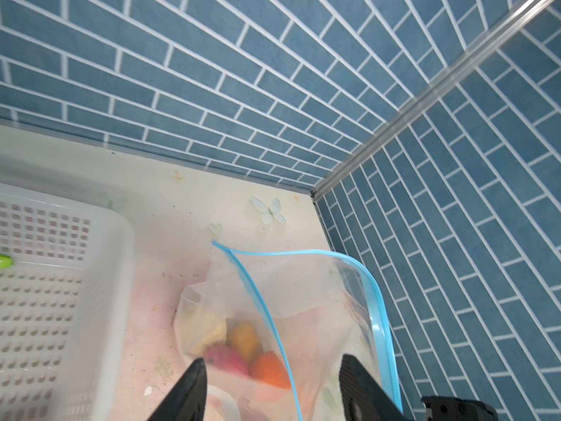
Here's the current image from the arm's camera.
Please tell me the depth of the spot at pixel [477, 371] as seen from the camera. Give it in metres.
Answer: 0.520 m
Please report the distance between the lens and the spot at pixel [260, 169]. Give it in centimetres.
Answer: 70.0 cm
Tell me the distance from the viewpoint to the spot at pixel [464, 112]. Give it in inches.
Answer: 23.7 in
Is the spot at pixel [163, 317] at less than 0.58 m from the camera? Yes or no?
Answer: yes
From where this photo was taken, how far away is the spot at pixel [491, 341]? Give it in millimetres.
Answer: 510 mm
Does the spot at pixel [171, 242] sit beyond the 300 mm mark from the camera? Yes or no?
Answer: yes
